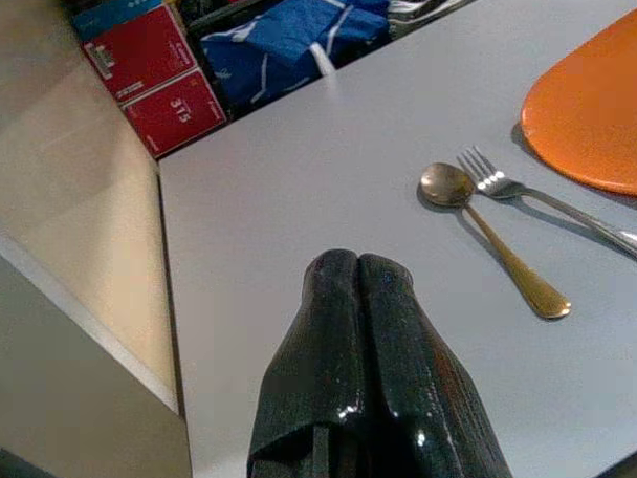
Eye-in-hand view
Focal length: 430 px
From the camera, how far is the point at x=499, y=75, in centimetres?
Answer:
52.8
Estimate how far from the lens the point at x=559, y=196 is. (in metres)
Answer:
0.330
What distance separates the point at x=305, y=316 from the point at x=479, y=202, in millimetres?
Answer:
317
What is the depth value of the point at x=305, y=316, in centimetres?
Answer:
7.4
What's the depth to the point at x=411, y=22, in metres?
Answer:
0.858
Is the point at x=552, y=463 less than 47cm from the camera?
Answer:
yes
